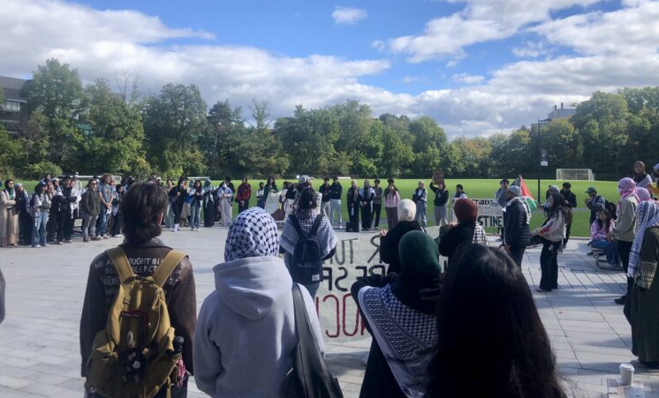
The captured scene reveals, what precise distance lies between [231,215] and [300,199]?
66.2 feet

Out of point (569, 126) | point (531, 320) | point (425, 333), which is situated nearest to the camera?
point (531, 320)

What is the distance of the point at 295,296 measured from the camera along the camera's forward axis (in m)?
2.53

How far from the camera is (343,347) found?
21.5 feet

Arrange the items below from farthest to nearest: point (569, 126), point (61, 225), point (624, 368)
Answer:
point (569, 126)
point (61, 225)
point (624, 368)

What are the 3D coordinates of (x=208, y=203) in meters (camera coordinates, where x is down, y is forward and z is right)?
(0.20, 22.77, -5.48)

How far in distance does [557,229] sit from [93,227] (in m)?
14.7

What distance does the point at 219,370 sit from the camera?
2.50 m

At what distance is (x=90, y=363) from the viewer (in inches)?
104

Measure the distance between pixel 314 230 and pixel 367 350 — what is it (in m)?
1.74

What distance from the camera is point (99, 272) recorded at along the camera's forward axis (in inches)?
108

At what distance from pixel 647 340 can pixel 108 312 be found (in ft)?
18.4

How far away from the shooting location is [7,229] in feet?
51.3

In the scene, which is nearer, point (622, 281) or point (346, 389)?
point (346, 389)

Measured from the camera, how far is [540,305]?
28.2ft

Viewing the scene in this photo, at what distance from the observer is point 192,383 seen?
18.0ft

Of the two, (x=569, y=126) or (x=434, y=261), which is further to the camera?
(x=569, y=126)

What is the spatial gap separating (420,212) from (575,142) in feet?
206

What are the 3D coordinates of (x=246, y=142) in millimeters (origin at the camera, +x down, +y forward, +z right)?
(-8871, 79181, -12958)

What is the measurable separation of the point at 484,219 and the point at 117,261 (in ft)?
58.6

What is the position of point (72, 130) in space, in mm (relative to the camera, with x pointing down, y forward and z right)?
(-7588, 55641, -28267)

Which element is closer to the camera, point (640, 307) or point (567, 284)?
point (640, 307)

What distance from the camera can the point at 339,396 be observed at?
2.39m
